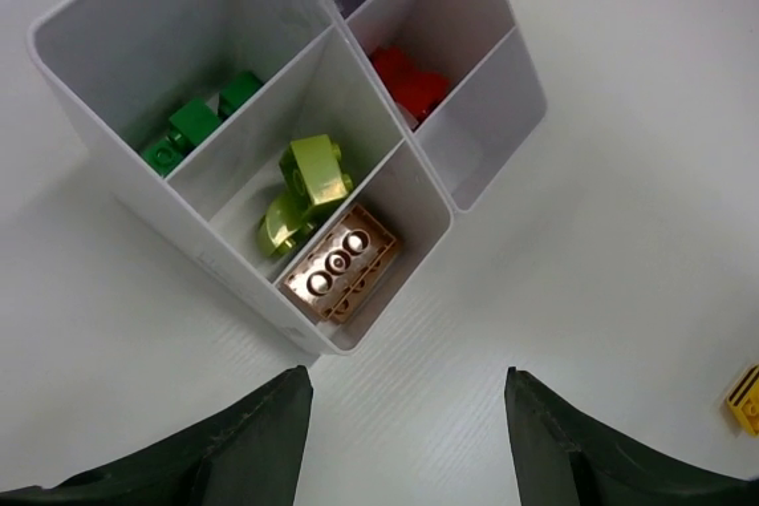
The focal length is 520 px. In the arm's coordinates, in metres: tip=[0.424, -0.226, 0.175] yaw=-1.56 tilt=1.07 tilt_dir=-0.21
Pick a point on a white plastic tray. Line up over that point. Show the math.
White plastic tray: pixel (120, 60)
Going straight down, the gripper lands at: (312, 391)
Error right in the picture ≈ -0.091 m
Error up in the picture ≈ 0.120 m
Picture right, in the arm's axes = (cos(yaw), sin(yaw)) = (cos(-1.56), sin(-1.56)) = (0.011, -1.000)
Picture up, in the arm's axes = (-sin(yaw), cos(yaw)) = (1.000, 0.011)
Move = error right × picture right + error up × picture up = -0.091 × (0.011, -1.000) + 0.120 × (1.000, 0.011) = (0.119, 0.092) m
Target = tip + move = (0.424, -0.226) + (0.119, 0.092) = (0.543, -0.134) m
Distance to move = √(0.119² + 0.092²) = 0.150 m
Lined up already (within 0.02 m)? 0.150 ≥ 0.02, so no
